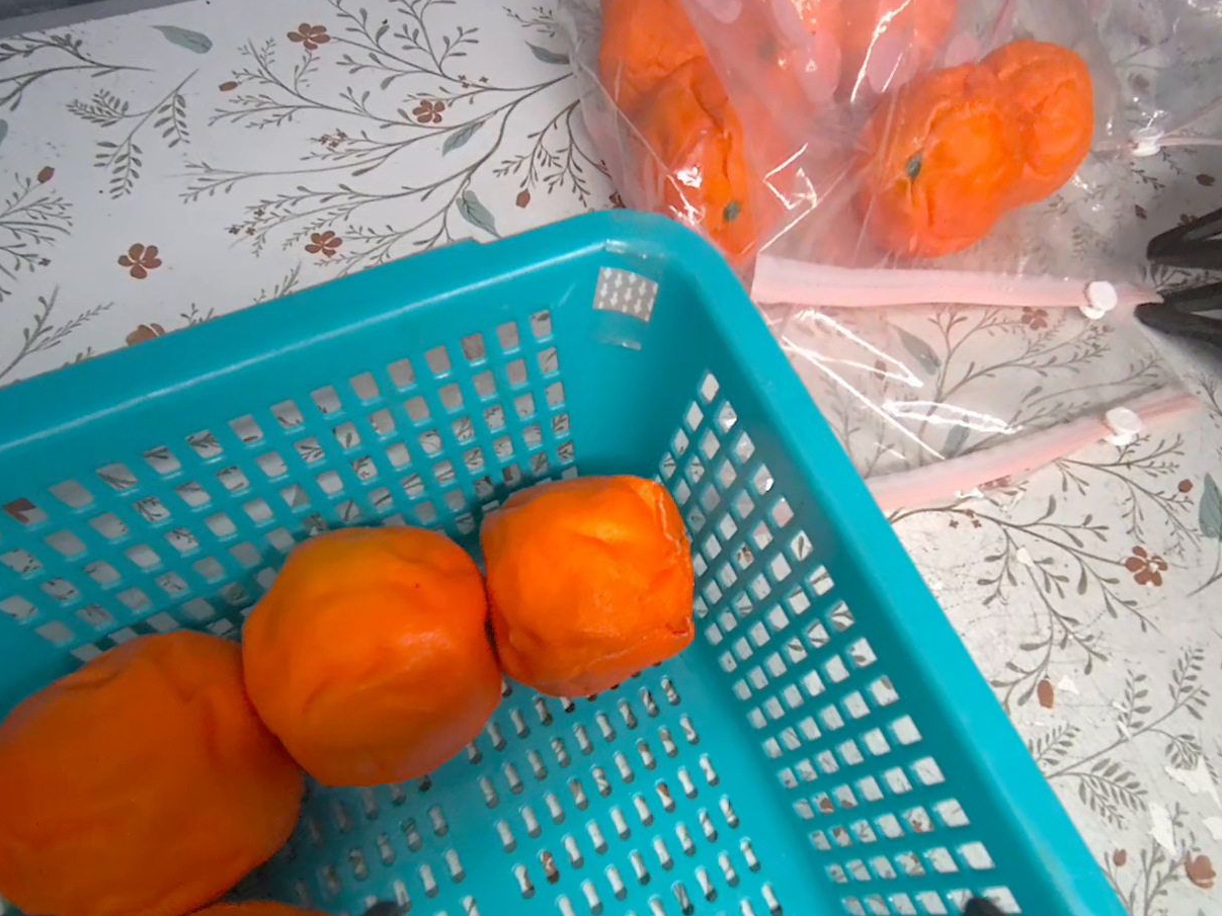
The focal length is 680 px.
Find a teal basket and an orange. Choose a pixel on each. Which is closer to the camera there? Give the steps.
Teal basket: pixel (688, 870), depth ≈ 23.4 cm
Orange: pixel (135, 795), depth ≈ 16.2 cm
Compare the depths: 16.2 < 23.4
Answer: orange
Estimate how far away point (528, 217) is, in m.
0.325
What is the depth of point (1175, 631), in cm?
29.3
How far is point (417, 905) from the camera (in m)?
0.221
